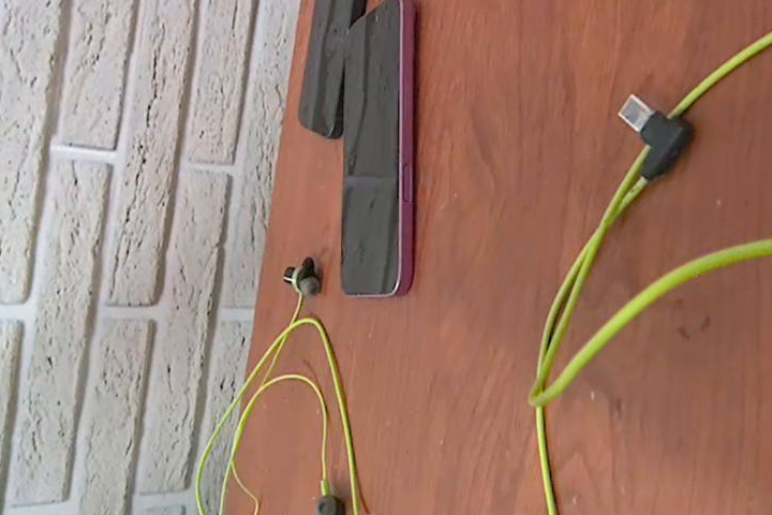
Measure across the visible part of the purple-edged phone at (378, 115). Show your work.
Real size ≈ 14.5 cm
Edges: (377, 296), (379, 4)
Size in pixels = √((379 − 377)² + (296 − 4)²) = 292 px
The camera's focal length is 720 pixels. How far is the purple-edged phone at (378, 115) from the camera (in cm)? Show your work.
Depth = focal length × real size ÷ size in pixels = 720 × 14.5 ÷ 292 = 35.8 cm
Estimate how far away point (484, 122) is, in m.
0.30
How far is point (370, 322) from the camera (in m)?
0.37
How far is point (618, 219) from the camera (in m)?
0.23
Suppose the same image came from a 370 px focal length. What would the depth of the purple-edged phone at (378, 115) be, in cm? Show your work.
Depth = focal length × real size ÷ size in pixels = 370 × 14.5 ÷ 292 = 18.4 cm
